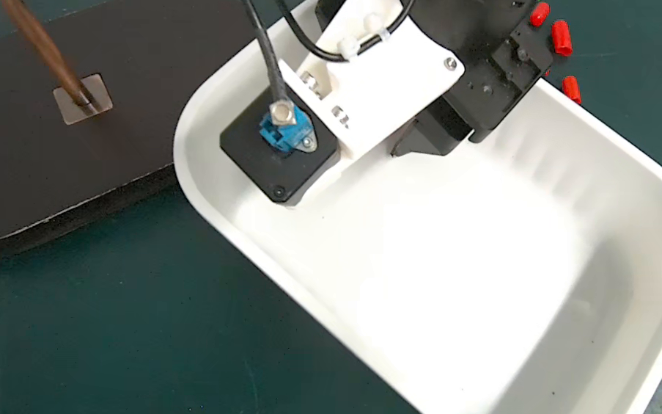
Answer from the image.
In three-dimensional space, how far apart are the surface at (153,230) and the surface at (6,266)? I need it in cm. Answer: 7.0
Work out how far the surface at (595,104) is from the camera's viewpoint. I need it in cm. Answer: 31.2
Is the surface at (487,85) less than 44 cm out from the lens? (Y/N) Answer: Y
Tell me the distance between the camera and the surface at (399,2). I need it in cm. Answer: 19.4
Which object has the greater depth, the surface at (300,65) or the surface at (153,230)? Answer: surface at (153,230)
